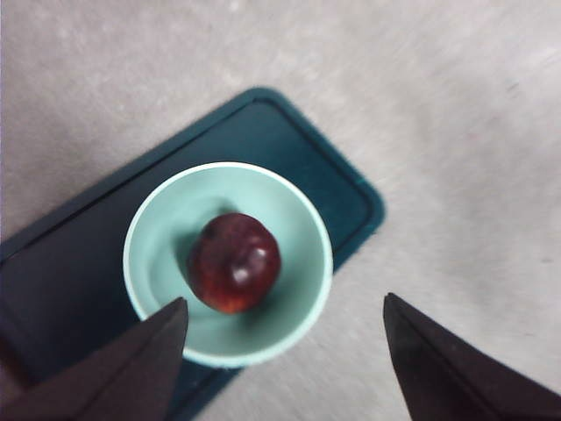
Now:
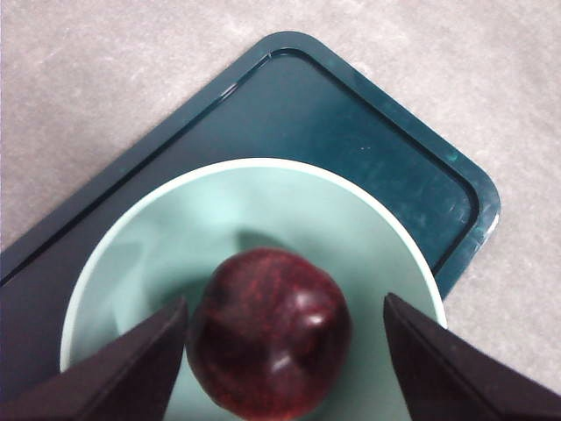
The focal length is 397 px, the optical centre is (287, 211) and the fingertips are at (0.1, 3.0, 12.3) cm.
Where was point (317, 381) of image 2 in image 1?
[258, 287]
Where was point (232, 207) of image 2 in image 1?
[220, 189]
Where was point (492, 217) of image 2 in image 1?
[379, 221]
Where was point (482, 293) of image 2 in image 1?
[368, 266]
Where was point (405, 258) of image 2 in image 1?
[315, 228]
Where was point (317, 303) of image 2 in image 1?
[263, 243]
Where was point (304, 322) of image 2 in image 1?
[255, 250]
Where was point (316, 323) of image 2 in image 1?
[260, 252]
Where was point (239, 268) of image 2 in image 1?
[222, 220]
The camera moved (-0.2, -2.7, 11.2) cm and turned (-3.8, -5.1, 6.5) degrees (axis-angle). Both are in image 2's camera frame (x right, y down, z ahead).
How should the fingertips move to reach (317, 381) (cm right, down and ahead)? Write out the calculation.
Same point in image 1: (258, 287)
Lens distortion: small
Corrected for the turn = (258, 287) rotated by (3.8, 5.1, -6.5) degrees = (301, 261)
Shift in y = 261 − 381 = -120 px
Pixels from centre = 261 − 211 = 50 px
Depth = (focal length × move down − pixels from centre × move ahead) ÷ shift = (397 × (-2.7) − 50 × 11.2) ÷ (-120) = (-1071.9 − 560) ÷ (-120) = -1631.9 ÷ (-120) = 13.6 cm
Right of the camera = (x − centre x) × depth ÷ focal length = (317 − 287) × 13.6 ÷ 397 = 1.0 cm
Down from the camera = (y − centre y) × depth ÷ focal length = (381 − 211) × 13.6 ÷ 397 = 5.8 cm
Offset = (right, down, depth) − fingertips = (1.0, 5.8, 13.6) − (0.1, 3.0, 12.3) = (0.9, 2.8, 1.3) cm
Would the fingertips close on that exact spot? no
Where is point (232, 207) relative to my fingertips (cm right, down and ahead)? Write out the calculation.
Same point in image 1: (220, 189)
Lens distortion: small
Corrected for the turn = (220, 189) rotated by (3.8, 5.1, -6.5) degrees = (252, 169)
Shift in y = 169 − 207 = -38 px
Pixels from centre = 169 − 211 = -42 px
Depth = (focal length × move down − pixels from centre × move ahead) ÷ shift = (397 × (-2.7) − (-42) × 11.2) ÷ (-38) = (-1071.9 − (-470.4)) ÷ (-38) = -601.5 ÷ (-38) = 15.8 cm
Right of the camera = (x − centre x) × depth ÷ focal length = (232 − 287) × 15.8 ÷ 397 = -2.2 cm
Down from the camera = (y − centre y) × depth ÷ focal length = (207 − 211) × 15.8 ÷ 397 = -0.2 cm
Offset = (right, down, depth) − fingertips = (-2.2, -0.2, 15.8) − (0.1, 3.0, 12.3) = (-2.3, -3.2, 3.5) cm
Would the fingertips close on that exact spot? no
